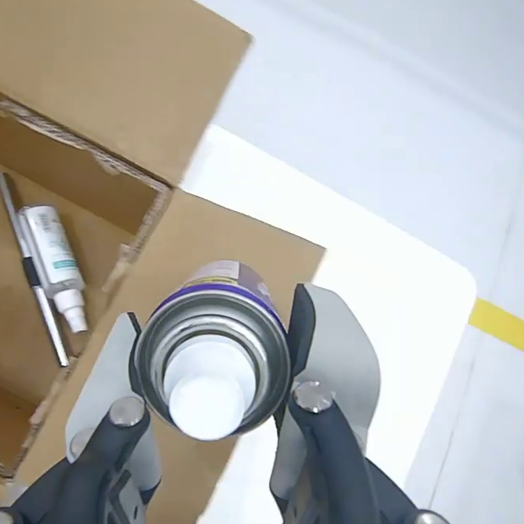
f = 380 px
the spray can grasp width:
42 mm
proximity winner the pen vs the spray can:
the spray can
